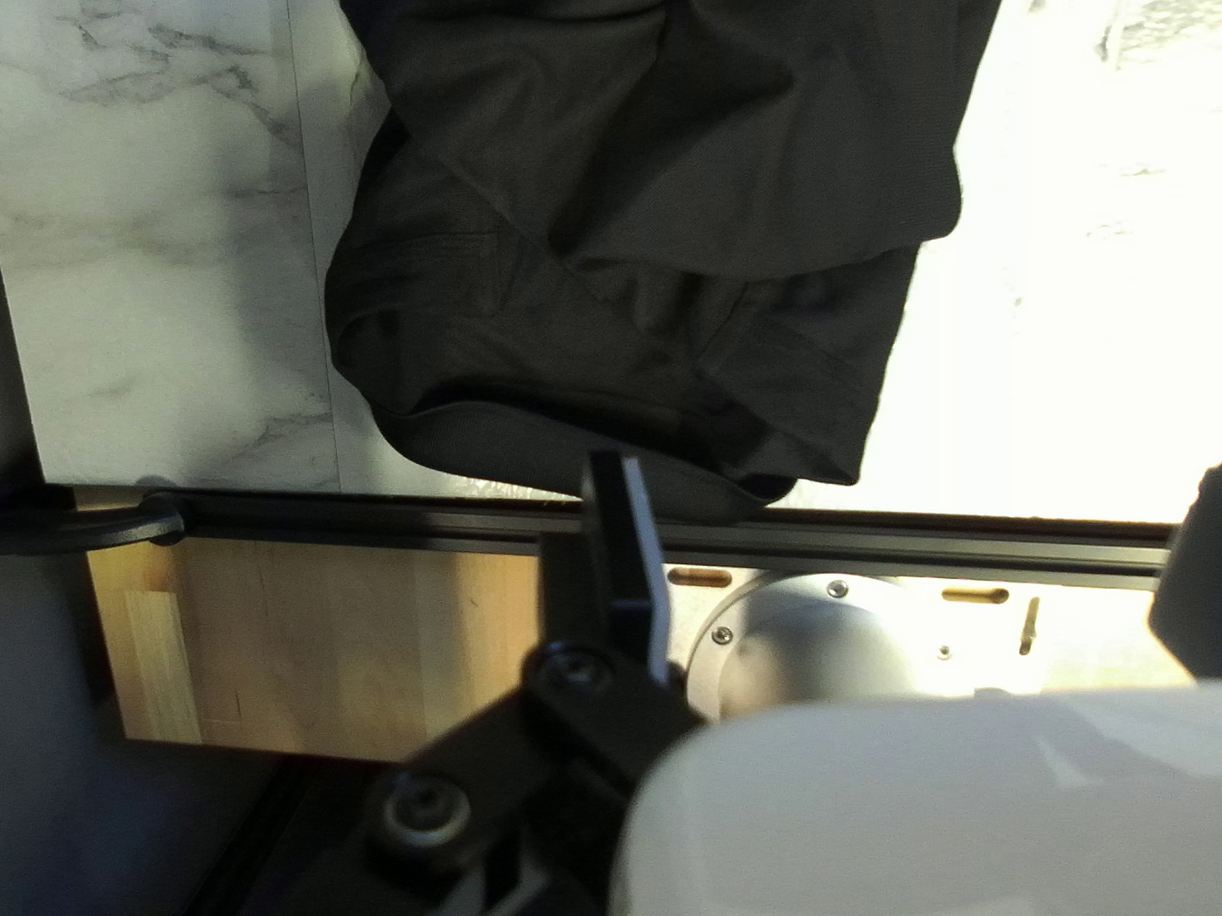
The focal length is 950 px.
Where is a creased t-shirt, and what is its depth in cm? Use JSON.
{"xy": [660, 188], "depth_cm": 33.1}
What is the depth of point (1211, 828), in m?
0.066
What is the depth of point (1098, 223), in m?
0.351
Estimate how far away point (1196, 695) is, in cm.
7.8
